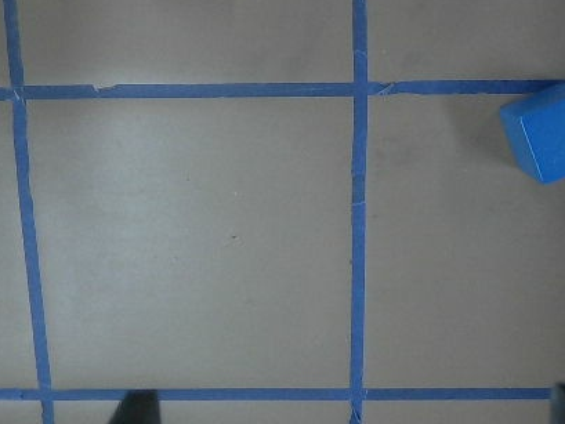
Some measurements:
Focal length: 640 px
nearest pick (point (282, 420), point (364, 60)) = point (364, 60)
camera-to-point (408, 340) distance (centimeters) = 49
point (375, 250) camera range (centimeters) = 48
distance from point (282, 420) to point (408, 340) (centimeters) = 12
